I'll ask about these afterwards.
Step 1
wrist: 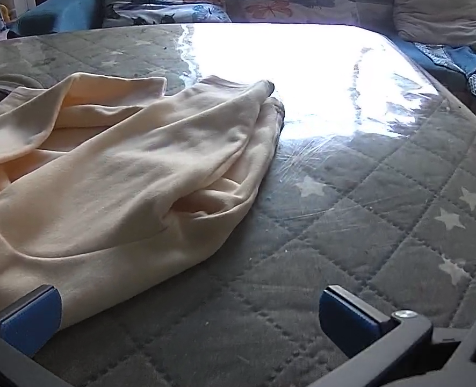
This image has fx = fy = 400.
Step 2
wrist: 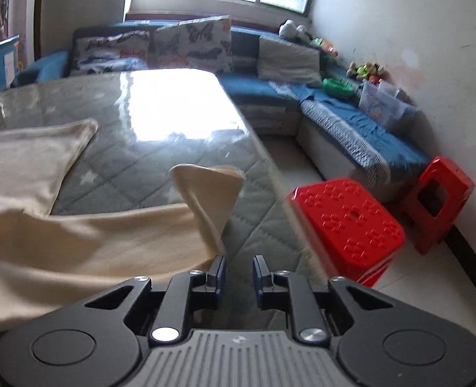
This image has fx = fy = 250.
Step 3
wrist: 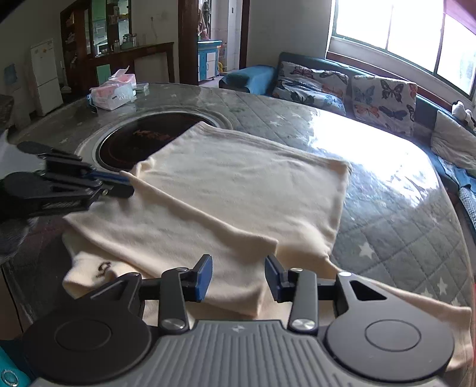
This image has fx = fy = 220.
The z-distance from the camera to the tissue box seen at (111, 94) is 18.7 inches.
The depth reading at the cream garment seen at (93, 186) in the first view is 9.1 inches.
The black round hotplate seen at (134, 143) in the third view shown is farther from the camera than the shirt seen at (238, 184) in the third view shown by 3.6 inches.
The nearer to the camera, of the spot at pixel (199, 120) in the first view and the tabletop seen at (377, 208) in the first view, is the tabletop seen at (377, 208) in the first view.
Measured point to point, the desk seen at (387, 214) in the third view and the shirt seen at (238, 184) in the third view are 8.4 inches apart.
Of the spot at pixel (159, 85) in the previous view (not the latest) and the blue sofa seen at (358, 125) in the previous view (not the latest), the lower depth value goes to the spot at pixel (159, 85) in the previous view (not the latest).
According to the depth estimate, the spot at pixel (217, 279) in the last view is 7.1 inches from the camera.
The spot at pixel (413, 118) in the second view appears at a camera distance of 56.4 inches.
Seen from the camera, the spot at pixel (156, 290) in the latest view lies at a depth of 3.2 inches.
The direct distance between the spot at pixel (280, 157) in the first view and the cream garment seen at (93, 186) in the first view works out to 5.6 inches.
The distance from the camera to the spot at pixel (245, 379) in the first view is 6.3 inches.
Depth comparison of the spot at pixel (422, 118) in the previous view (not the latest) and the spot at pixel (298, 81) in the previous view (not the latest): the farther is the spot at pixel (298, 81) in the previous view (not the latest).
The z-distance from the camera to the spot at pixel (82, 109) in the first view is 12.2 inches.
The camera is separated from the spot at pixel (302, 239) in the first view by 9.1 inches.
